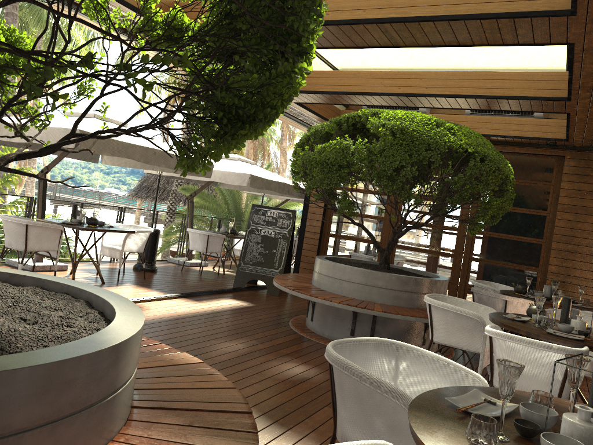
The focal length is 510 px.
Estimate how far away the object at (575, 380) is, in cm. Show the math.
Edges: (568, 356), (573, 411)
Actual size ≈ 19.5 cm
Apparent size = sqrt((573 - 568)^2 + (411 - 356)^2) = 55 px
Distance = focal length * actual size / apparent size = 510 * 19.5 / 55 = 180.8 cm
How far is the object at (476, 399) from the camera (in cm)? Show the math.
Edges: (445, 398), (518, 406)
Actual size ≈ 25.5 cm
Apparent size = sqrt((518 - 445)^2 + (406 - 398)^2) = 73 px
Distance = focal length * actual size / apparent size = 510 * 25.5 / 73 = 178.2 cm
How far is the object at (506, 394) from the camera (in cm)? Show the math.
Edges: (506, 359), (508, 442)
Actual size ≈ 25.2 cm
Apparent size = sqrt((508 - 506)^2 + (442 - 359)^2) = 83 px
Distance = focal length * actual size / apparent size = 510 * 25.2 / 83 = 154.8 cm
